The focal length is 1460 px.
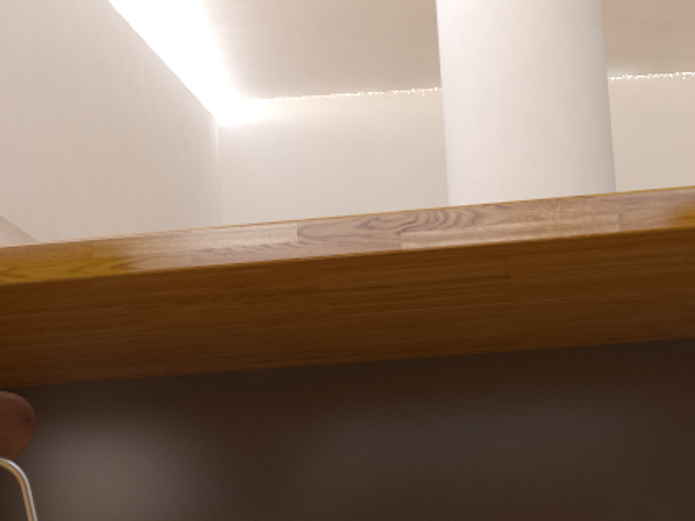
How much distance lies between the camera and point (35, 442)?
242 cm

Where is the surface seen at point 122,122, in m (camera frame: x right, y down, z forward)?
(-0.97, -0.59, 6.35)

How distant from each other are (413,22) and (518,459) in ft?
17.4

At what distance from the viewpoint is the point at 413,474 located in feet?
7.64

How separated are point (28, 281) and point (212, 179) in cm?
648

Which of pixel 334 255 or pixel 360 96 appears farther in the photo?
pixel 360 96

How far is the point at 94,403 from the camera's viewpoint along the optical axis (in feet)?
7.95

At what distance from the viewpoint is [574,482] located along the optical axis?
229 cm

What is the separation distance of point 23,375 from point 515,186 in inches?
63.0

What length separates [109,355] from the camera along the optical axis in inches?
86.9

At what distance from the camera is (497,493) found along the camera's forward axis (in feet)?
7.56

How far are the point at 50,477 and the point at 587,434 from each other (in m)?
0.89

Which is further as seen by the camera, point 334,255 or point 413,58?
point 413,58

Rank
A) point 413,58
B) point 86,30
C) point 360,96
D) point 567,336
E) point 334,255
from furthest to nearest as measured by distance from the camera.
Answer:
point 360,96 → point 413,58 → point 86,30 → point 567,336 → point 334,255

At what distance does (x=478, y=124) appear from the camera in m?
3.67

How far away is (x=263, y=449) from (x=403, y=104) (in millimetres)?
6110

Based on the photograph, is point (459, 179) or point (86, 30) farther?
point (86, 30)

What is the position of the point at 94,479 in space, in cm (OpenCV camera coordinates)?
(-42, 36, 239)

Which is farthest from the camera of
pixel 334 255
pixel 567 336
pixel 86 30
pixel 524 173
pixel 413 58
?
pixel 413 58

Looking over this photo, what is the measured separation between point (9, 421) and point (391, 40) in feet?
20.5

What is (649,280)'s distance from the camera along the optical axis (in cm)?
188

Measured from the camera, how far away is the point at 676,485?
2.27 m

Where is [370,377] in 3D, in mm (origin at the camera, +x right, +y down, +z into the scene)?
(38, 191, 2373)
